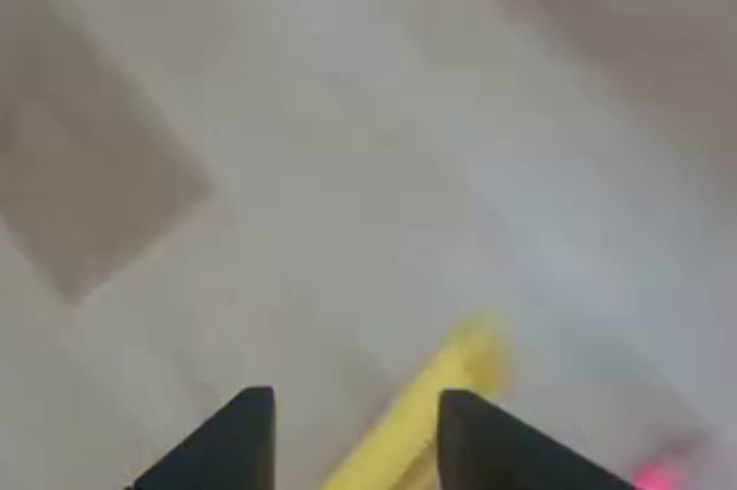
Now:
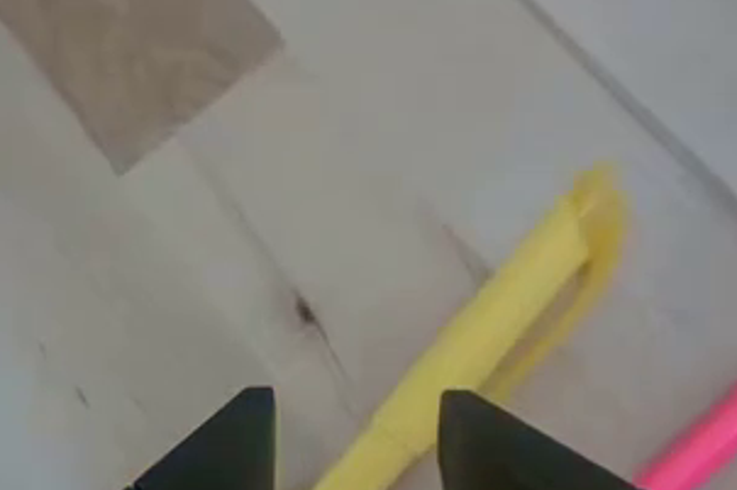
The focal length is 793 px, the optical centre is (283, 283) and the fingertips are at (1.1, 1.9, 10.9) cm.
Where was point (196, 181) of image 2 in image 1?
[135, 316]
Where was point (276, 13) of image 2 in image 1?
[212, 163]
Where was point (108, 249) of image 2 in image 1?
[53, 378]
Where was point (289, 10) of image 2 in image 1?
[222, 161]
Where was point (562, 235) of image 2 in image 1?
[449, 370]
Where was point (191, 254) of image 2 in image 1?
[129, 384]
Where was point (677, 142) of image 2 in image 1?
[558, 289]
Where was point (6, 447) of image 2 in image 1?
out of view
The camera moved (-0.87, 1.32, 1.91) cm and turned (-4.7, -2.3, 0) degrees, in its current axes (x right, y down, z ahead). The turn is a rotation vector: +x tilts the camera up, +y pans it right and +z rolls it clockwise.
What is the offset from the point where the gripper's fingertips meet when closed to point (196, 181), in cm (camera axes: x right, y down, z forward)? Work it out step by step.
In image 1: (135, 316)
Lens distortion: small
With the camera's turn undone = (135, 316) rotated by (4.7, 2.3, 0) degrees = (168, 251)
Parallax in y = 251 - 181 = 70 px
Pixels from centre = 251 - 283 = -32 px
Depth = (focal length * move down - pixels from centre * move ahead) / parallax = (793 * 1.32 - (-32) * 1.91) / 70 = (1046.76 - (-61.12)) / 70 = 1107.88 / 70 = 15.8 cm
Right of the camera = (x - centre x) * depth / focal length = (196 - 283) * 15.8 / 793 = -1.7 cm
Down from the camera = (y - centre y) * depth / focal length = (181 - 283) * 15.8 / 793 = -2.0 cm
Offset = (right, down, depth) - fingertips = (-1.7, -2.0, 15.8) - (1.1, 1.9, 10.9) = (-2.8, -3.9, 4.9) cm
If I closed now, would that point be between the fingertips? no
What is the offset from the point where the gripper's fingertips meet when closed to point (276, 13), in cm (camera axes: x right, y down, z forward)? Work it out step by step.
In image 1: (212, 163)
Lens distortion: small
With the camera's turn undone = (212, 163) rotated by (4.7, 2.3, 0) degrees = (243, 96)
Parallax in y = 96 - 13 = 83 px
Pixels from centre = 96 - 283 = -187 px
Depth = (focal length * move down - pixels from centre * move ahead) / parallax = (793 * 1.32 - (-187) * 1.91) / 83 = (1046.76 - (-357.17)) / 83 = 1403.93 / 83 = 16.9 cm
Right of the camera = (x - centre x) * depth / focal length = (276 - 283) * 16.9 / 793 = -0.1 cm
Down from the camera = (y - centre y) * depth / focal length = (13 - 283) * 16.9 / 793 = -5.8 cm
Offset = (right, down, depth) - fingertips = (-0.1, -5.8, 16.9) - (1.1, 1.9, 10.9) = (-1.2, -7.7, 6.0) cm
If I closed now, would that point be between the fingertips? no
